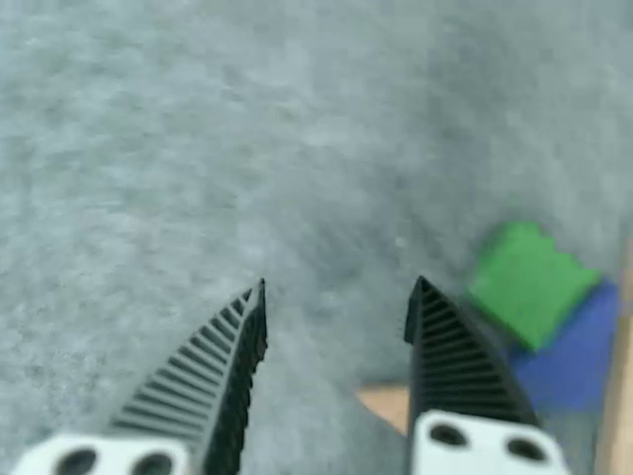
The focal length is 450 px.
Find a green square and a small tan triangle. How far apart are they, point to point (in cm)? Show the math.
Green square: at (528, 284), depth ≈ 15.9 cm
Small tan triangle: at (388, 401), depth ≈ 16.2 cm
Gap across the image ≈ 6.5 cm
Depth gap = 16.2 - 15.9 = 0.3 cm
Distance = √(gap across the image² + depth gap²) = √(6.5² + 0.3²) = 6.5 cm
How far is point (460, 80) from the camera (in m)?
0.174
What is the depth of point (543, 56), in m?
0.176
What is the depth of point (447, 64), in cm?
17.4
